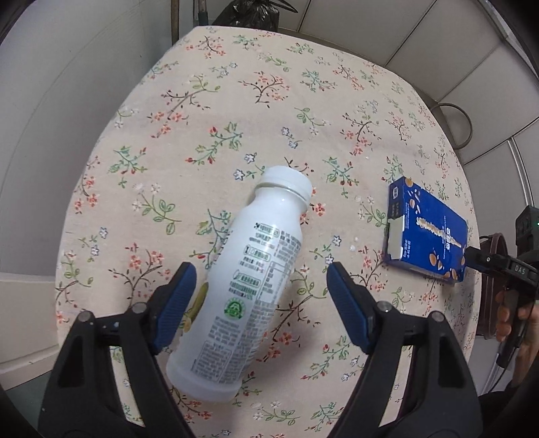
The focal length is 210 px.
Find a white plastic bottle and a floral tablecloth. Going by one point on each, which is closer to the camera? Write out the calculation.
White plastic bottle: pixel (251, 279), depth ≈ 10.7 cm
Floral tablecloth: pixel (255, 111), depth ≈ 18.1 cm
Compare the depths: 10.7 < 18.1
Closer to the camera: white plastic bottle
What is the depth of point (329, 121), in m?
0.199
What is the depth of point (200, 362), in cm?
8.9
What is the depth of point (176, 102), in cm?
17.0
